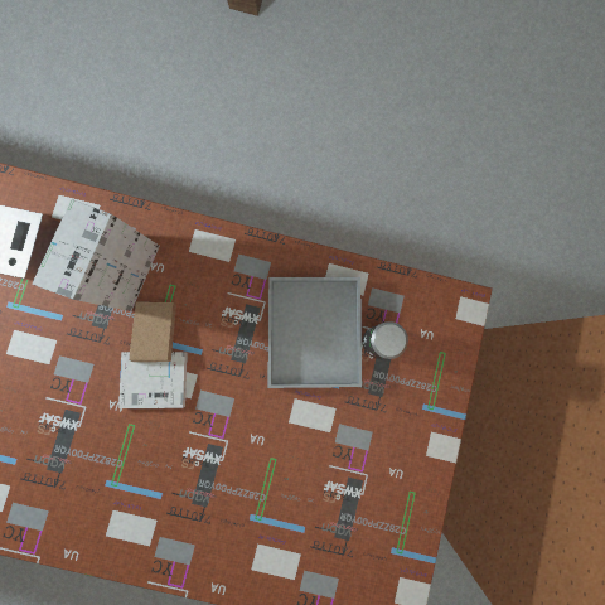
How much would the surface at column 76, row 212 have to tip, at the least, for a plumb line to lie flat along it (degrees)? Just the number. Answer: 90
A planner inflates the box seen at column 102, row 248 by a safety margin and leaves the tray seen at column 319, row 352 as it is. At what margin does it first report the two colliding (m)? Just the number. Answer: 0.20
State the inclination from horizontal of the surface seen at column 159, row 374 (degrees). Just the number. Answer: 0
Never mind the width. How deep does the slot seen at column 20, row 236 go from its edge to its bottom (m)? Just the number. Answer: 0.02
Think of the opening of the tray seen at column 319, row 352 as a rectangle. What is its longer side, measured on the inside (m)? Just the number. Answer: 0.17
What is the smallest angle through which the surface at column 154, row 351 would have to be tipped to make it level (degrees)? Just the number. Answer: 10
